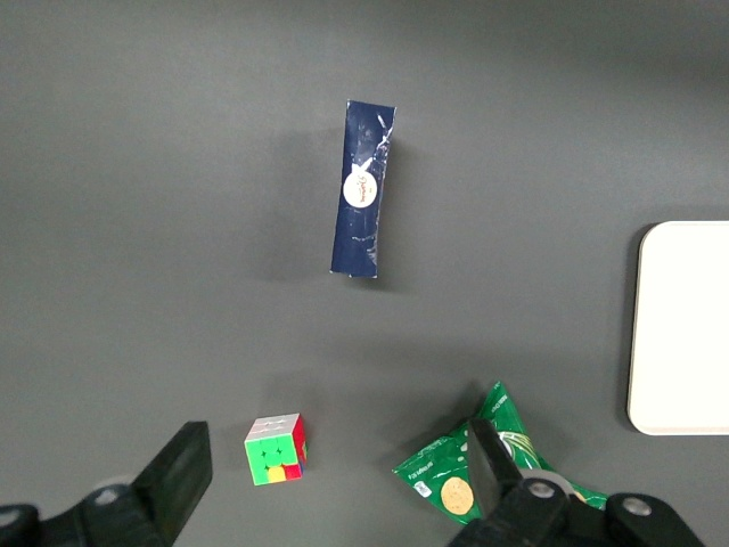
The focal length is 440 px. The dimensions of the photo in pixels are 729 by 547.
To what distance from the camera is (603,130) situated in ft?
1.692

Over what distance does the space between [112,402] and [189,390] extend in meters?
0.098

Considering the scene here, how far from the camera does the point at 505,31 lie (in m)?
0.495

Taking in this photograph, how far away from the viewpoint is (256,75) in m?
0.494

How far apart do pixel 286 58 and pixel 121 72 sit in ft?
0.603

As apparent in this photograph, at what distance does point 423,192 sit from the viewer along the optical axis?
52.0 cm

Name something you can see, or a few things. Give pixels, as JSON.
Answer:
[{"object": "colour cube", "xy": [276, 448]}, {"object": "green chip bag", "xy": [452, 468]}]

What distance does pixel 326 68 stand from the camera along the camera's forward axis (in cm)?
49.4

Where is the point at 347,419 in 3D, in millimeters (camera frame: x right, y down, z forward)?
(-25, 179, 562)

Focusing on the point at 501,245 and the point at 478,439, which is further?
the point at 501,245

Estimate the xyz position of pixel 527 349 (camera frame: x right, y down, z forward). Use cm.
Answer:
(20.2, 8.8, 55.6)

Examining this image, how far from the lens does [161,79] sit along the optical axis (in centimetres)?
49.1

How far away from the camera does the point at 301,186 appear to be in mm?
513

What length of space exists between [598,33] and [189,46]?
0.461 meters

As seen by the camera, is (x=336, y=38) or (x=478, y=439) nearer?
(x=478, y=439)

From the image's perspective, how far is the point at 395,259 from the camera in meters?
0.533

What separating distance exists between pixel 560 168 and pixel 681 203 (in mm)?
157
